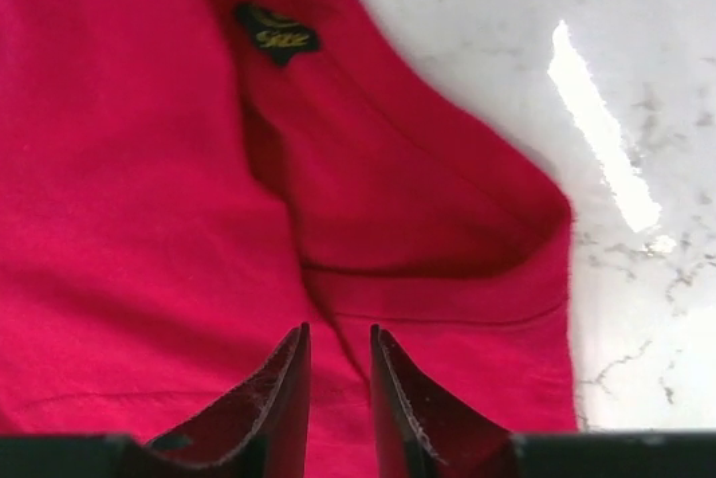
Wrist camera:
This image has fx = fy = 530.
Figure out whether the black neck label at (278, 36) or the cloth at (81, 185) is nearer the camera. Weighing the cloth at (81, 185) against the black neck label at (278, 36) for camera distance, the nearer is the black neck label.
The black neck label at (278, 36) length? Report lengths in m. The real-world length of the black neck label at (278, 36) comes to approximately 0.018 metres.
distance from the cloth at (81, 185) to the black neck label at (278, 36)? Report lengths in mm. The real-world distance between the cloth at (81, 185) and the black neck label at (278, 36) is approximately 73 millimetres.
